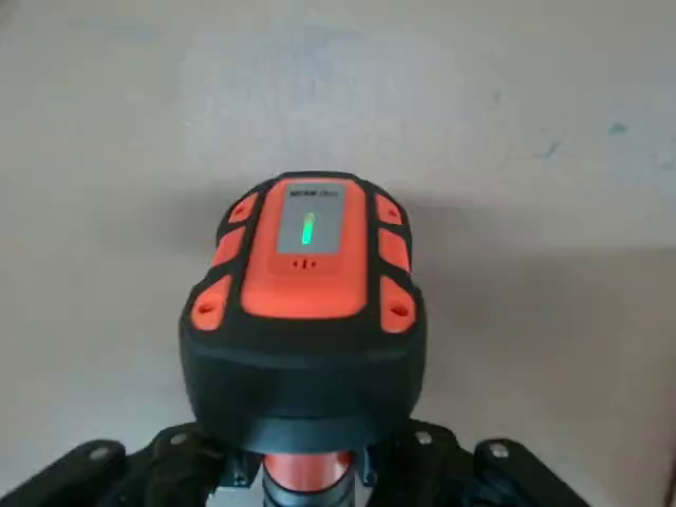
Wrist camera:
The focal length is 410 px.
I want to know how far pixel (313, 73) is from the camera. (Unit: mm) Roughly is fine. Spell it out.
one hundred ninety-two millimetres

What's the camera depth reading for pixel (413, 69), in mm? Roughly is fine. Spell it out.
one hundred ninety-two millimetres

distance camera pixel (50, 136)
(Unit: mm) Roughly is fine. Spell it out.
one hundred ninety-nine millimetres

